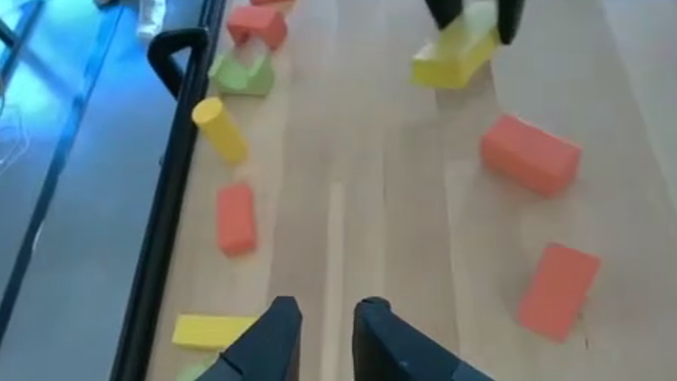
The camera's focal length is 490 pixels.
Going by the photo, to move the red block at pixel <234, 198> to where the yellow block at pixel <452, 56> is, would you go right or left?
Answer:
Right
If the robot picked up the yellow block at pixel <452, 56> and set it down at the red block at pixel <234, 198>, would the object move farther from the camera or closer to the camera?
Answer:
Farther
Does the yellow block at pixel <452, 56> span more than 1 centimeter in width? (yes/no)
Answer:
Yes
In the image, to move the red block at pixel <234, 198> to the yellow block at pixel <452, 56>, is the direction down or up?
Answer:
Up
With fingers that open to 5.9 centimeters, is the red block at pixel <234, 198> too wide for the gripper to close around it? (yes/no)
Answer:
No
